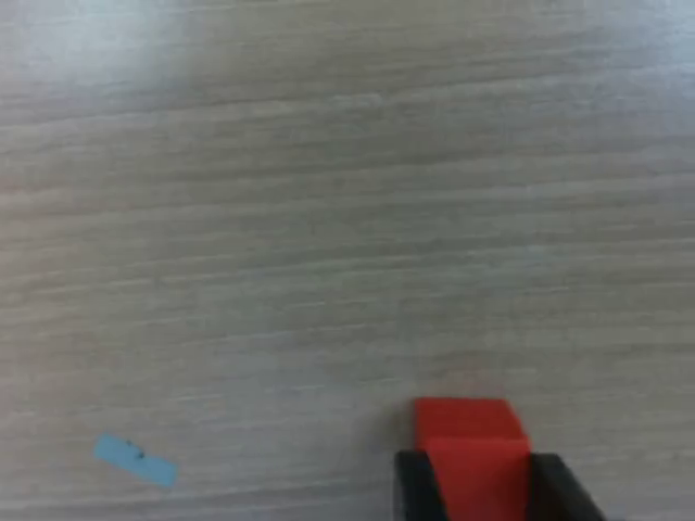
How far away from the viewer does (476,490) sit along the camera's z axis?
0.15m

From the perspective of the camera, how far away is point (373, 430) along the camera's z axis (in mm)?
183

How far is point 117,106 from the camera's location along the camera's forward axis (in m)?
0.17

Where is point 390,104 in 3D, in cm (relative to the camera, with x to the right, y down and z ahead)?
(1.1, -4.0, 16.6)

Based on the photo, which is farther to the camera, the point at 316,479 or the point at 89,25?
the point at 316,479

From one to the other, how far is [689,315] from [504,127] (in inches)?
2.78

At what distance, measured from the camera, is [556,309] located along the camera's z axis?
0.18 metres

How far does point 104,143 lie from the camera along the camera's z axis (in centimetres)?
16.8

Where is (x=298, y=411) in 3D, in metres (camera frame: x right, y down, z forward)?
(-0.013, 0.041, 0.182)

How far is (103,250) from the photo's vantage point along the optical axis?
173 mm

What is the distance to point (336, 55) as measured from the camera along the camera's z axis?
0.16 metres

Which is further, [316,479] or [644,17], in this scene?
[316,479]

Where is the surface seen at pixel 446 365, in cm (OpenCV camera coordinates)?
(2.7, 2.8, 18.0)

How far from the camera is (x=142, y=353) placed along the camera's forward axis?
178 mm

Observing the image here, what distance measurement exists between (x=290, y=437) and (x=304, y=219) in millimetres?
61

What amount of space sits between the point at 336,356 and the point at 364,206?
4.1cm

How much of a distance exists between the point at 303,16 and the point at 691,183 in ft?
0.35

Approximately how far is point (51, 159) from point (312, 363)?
85 millimetres

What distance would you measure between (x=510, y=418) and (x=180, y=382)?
8.7 cm

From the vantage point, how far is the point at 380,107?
0.17 meters
